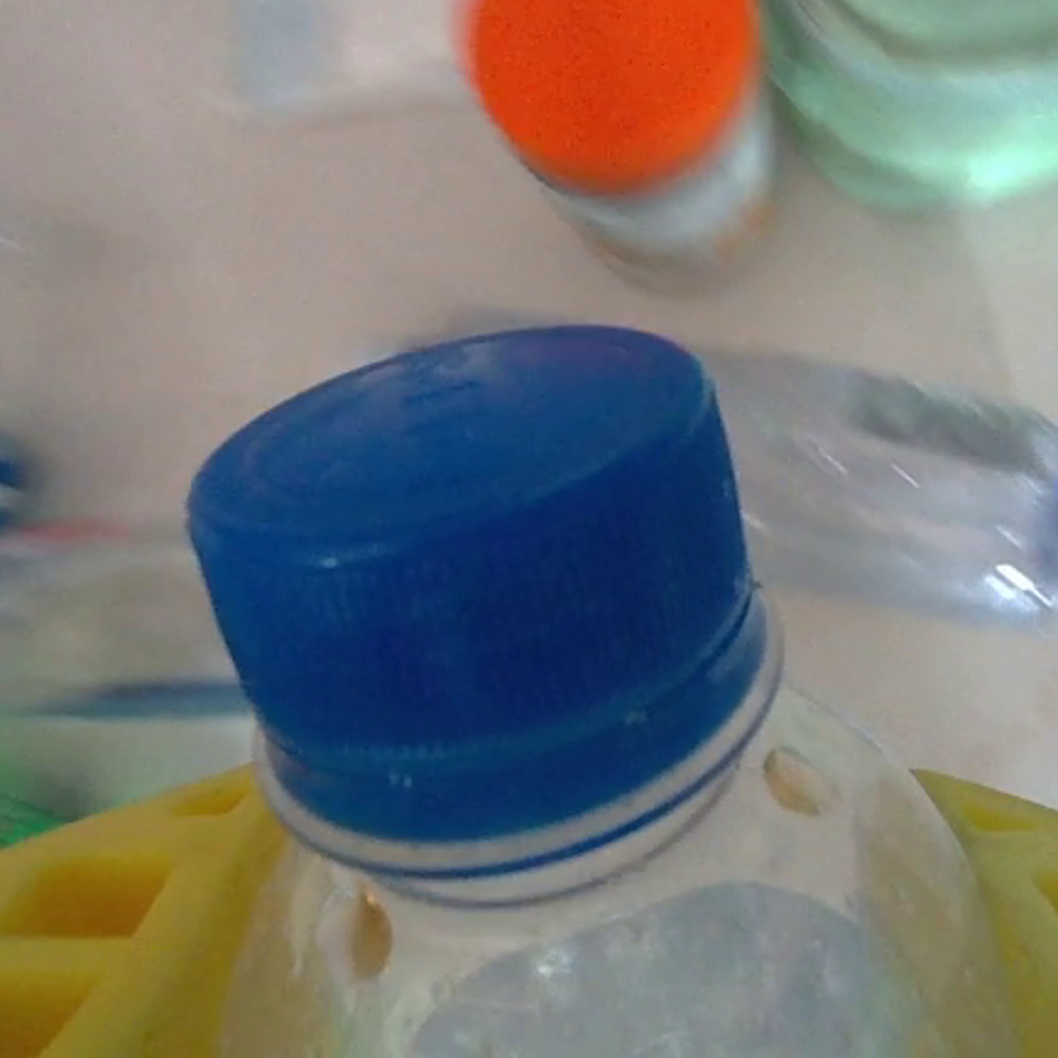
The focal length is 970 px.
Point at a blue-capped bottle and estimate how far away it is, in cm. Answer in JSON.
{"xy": [584, 838], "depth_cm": 6.1}
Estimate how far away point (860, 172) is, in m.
0.236
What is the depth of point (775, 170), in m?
0.263
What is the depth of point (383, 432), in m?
0.070
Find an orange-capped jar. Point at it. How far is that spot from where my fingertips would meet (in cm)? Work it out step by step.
Where the fingertips would meet: at (611, 814), depth: about 9.4 cm
Orange-capped jar: at (615, 11), depth: about 16.1 cm
Ahead = object depth - fingertip depth = 16.1 - 9.4 = 6.7 cm
Right of the fingertips: about 0.2 cm
Down from the fingertips: about -11.1 cm
Total distance = sqrt(ahead^2 + right^2 + down^2) = sqrt(6.7^2 + 0.2^2 + (-11.1)^2) = 13.0 cm
